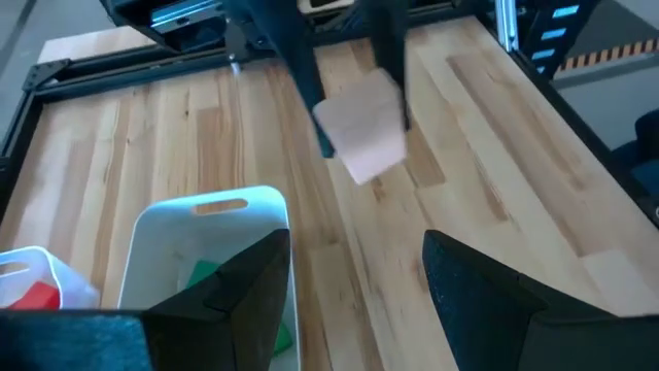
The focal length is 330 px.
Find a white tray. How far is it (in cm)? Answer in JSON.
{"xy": [179, 237], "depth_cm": 35.4}
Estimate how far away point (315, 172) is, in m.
0.418
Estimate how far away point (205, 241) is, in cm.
36.9
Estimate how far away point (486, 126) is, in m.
0.437
